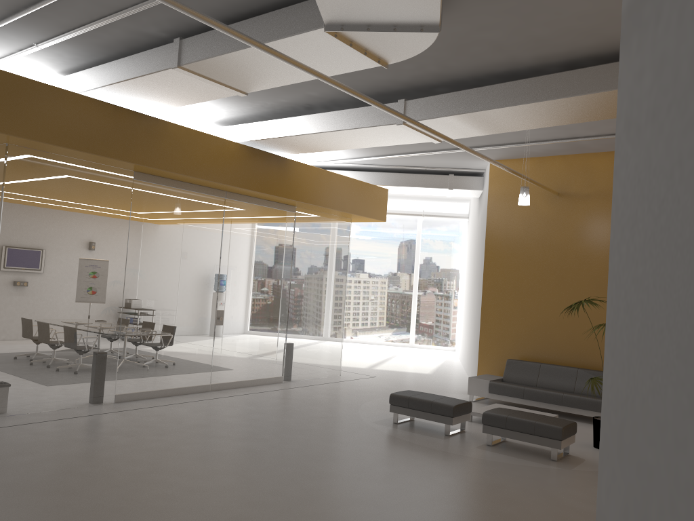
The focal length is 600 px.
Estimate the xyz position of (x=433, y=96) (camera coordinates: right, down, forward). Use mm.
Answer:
(1083, -2052, 7534)

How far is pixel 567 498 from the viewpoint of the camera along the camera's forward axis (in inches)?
225

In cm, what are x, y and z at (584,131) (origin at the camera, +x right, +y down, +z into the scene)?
(368, -199, 932)

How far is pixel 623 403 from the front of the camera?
3.23 m

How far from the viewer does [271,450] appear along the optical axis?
21.8 ft

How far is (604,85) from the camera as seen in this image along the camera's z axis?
6.28 meters

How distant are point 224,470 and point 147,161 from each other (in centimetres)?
438

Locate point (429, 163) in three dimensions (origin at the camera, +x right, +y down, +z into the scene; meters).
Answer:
(1.69, -2.00, 12.36)

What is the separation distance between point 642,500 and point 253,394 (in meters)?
7.58

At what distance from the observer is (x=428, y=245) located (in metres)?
19.8

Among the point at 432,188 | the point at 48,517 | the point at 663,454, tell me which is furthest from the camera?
the point at 432,188

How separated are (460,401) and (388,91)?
14.0 feet

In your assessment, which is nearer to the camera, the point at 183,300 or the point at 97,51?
the point at 97,51

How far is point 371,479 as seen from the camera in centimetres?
585

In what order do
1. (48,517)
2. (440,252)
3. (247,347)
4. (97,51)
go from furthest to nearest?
1. (440,252)
2. (247,347)
3. (97,51)
4. (48,517)

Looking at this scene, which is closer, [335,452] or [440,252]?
[335,452]

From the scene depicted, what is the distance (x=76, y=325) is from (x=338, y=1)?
558 cm

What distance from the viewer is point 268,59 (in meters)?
6.13

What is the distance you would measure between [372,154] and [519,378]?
5.06m

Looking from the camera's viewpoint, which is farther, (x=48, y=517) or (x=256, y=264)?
(x=256, y=264)

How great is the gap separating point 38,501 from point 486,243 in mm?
8896

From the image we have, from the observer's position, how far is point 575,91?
254 inches

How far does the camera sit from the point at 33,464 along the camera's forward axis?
5.61 m
